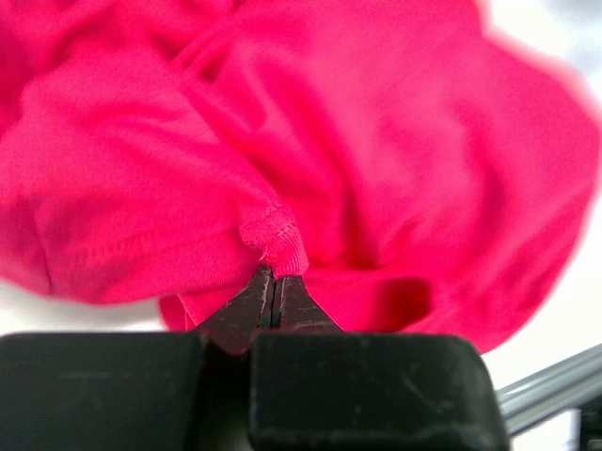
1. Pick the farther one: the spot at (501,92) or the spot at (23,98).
The spot at (501,92)
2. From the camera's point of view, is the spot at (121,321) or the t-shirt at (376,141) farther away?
The spot at (121,321)
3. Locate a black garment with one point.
Not visible
